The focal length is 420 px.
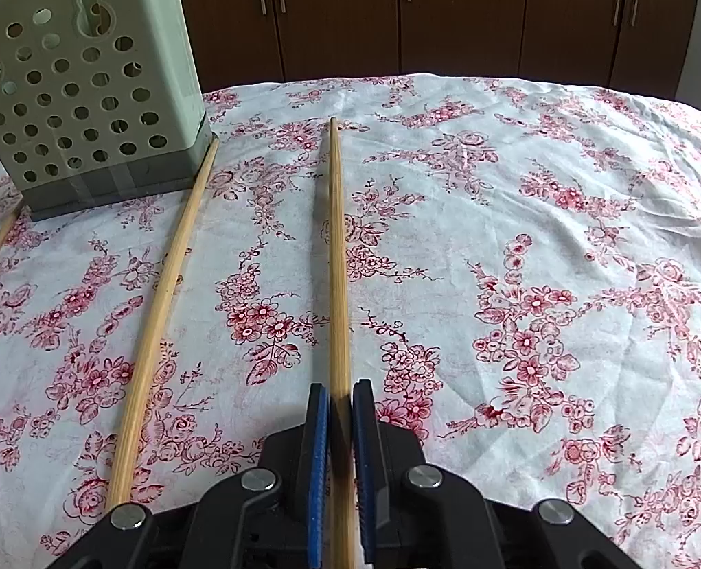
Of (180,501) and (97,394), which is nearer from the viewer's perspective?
(180,501)

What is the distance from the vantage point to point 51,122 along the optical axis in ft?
0.56

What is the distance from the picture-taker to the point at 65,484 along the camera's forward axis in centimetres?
11.0

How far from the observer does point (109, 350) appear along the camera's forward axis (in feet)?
0.48

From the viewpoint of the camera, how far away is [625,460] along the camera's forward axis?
0.11 m

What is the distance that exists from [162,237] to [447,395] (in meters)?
0.15

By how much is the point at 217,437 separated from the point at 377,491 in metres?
0.07

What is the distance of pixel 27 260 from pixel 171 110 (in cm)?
11.9

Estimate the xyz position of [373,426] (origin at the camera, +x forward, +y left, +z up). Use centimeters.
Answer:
(9.7, -0.6, -3.4)

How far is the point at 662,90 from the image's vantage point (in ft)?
3.97

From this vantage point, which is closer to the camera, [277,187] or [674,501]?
[674,501]

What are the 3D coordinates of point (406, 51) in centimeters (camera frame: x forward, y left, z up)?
(120.7, -18.4, 74.6)

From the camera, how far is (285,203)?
0.660ft

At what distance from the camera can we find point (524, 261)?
0.17 metres

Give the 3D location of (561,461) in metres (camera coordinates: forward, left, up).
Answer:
(0.111, -0.065, -0.054)

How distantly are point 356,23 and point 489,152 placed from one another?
1.16m

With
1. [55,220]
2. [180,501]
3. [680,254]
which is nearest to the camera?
[180,501]

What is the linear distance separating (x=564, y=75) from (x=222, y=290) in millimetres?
1535

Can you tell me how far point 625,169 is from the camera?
218mm

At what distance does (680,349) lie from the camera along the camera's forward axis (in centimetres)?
13.2

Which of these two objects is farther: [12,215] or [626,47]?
[626,47]

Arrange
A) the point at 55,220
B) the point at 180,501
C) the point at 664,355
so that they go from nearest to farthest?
1. the point at 180,501
2. the point at 664,355
3. the point at 55,220

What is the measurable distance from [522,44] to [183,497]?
149.9 cm
